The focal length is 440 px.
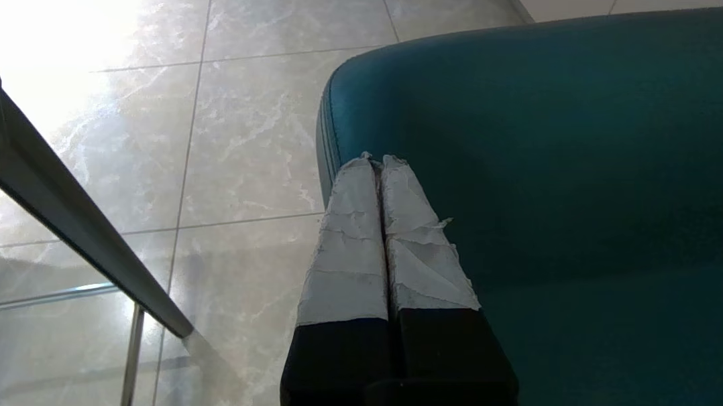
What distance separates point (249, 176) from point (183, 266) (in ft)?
0.84

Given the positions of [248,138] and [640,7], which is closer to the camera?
[640,7]

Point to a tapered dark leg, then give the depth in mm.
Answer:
[87,236], 507 mm

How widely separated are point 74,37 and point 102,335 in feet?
3.40

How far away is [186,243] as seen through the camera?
34.72 inches

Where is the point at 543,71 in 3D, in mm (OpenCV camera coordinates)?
(101, -73, 246)

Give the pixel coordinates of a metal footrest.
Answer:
(19, 300)

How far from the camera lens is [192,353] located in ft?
2.46

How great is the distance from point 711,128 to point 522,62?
0.361 feet

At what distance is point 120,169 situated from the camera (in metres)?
1.00

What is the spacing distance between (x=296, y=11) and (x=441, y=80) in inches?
52.13

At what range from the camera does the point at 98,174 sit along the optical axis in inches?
38.73

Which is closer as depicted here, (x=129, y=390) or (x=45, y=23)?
(x=129, y=390)

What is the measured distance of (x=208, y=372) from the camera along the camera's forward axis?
73.1cm

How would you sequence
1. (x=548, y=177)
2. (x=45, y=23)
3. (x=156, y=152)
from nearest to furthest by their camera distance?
(x=548, y=177) < (x=156, y=152) < (x=45, y=23)

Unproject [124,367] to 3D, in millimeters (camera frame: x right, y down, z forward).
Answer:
(-406, 282, 726)

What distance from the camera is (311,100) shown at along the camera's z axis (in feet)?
3.85

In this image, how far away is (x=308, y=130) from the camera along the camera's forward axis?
110.0cm

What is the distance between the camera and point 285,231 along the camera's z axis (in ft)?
2.98
